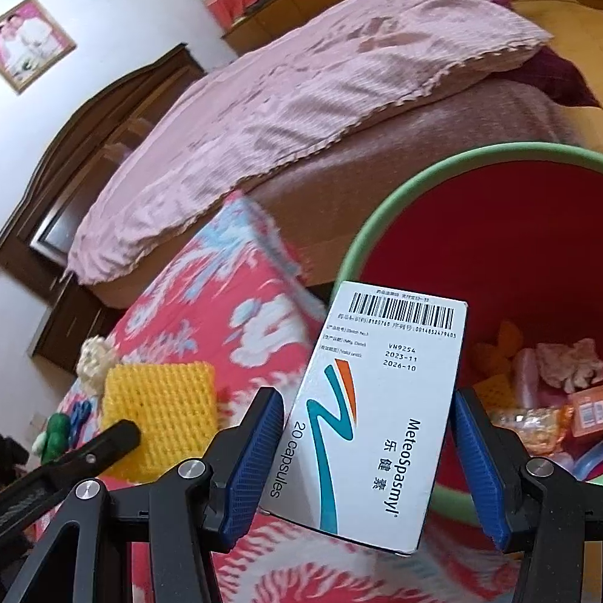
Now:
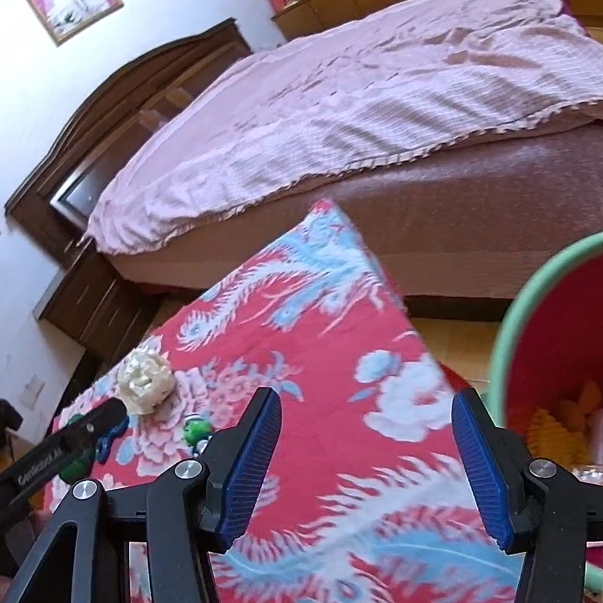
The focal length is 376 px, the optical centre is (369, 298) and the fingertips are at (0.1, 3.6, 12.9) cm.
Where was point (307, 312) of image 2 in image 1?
[207, 283]
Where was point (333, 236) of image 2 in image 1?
[233, 220]
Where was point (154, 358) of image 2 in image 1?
[101, 344]
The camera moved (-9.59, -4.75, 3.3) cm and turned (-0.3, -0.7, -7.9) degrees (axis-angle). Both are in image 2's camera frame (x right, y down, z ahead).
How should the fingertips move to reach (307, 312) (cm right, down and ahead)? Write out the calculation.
Match in image 1: (207, 283)
Lens distortion: too large to triangulate
Depth by eye ≈ 30.3 cm
Right of the camera = (x - centre x) * depth / focal length = (307 - 369) * 30.3 / 376 = -5.0 cm
Down from the camera = (y - centre y) * depth / focal length = (312 - 298) * 30.3 / 376 = 1.1 cm
Offset = (right, down, depth) - fingertips = (-5.0, 1.1, 30.3) - (0.1, 3.6, 12.9) = (-5.1, -2.5, 17.4) cm
Between the fingers? no
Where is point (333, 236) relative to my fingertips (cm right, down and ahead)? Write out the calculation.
Match in image 1: (233, 220)
Lens distortion: too large to triangulate
Depth by eye ≈ 35.3 cm
Right of the camera = (x - centre x) * depth / focal length = (333 - 369) * 35.3 / 376 = -3.4 cm
Down from the camera = (y - centre y) * depth / focal length = (236 - 298) * 35.3 / 376 = -5.8 cm
Offset = (right, down, depth) - fingertips = (-3.4, -5.8, 35.3) - (0.1, 3.6, 12.9) = (-3.5, -9.4, 22.4) cm
Between the fingers? no
